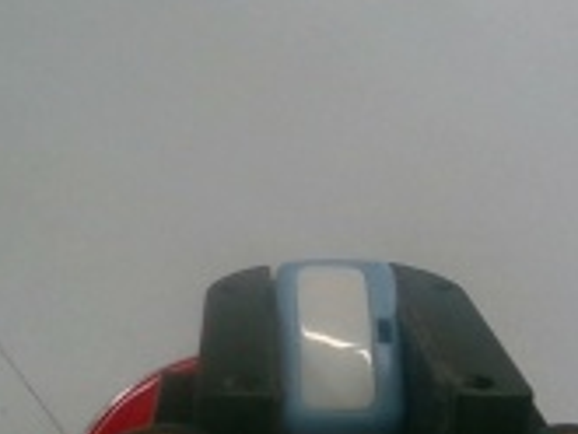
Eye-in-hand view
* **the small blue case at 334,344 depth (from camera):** 8.7 centimeters
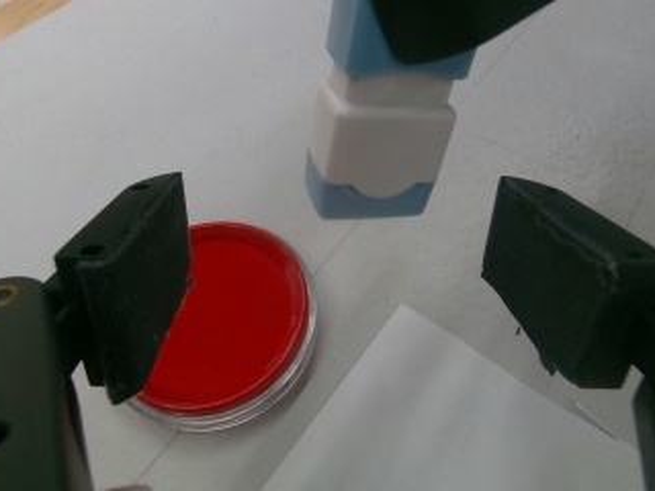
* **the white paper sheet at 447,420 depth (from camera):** 14.8 centimeters
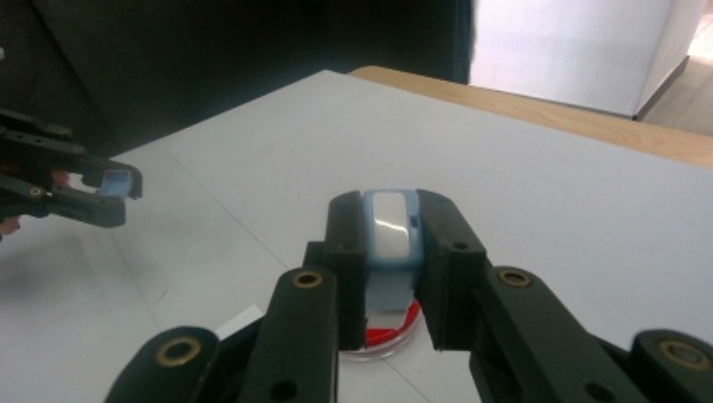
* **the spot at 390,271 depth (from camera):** 8.3 centimeters
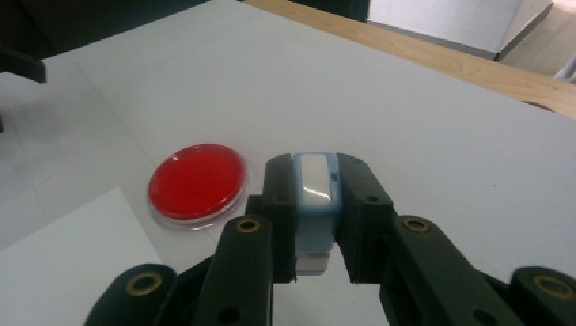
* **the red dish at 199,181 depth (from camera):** 23.3 centimeters
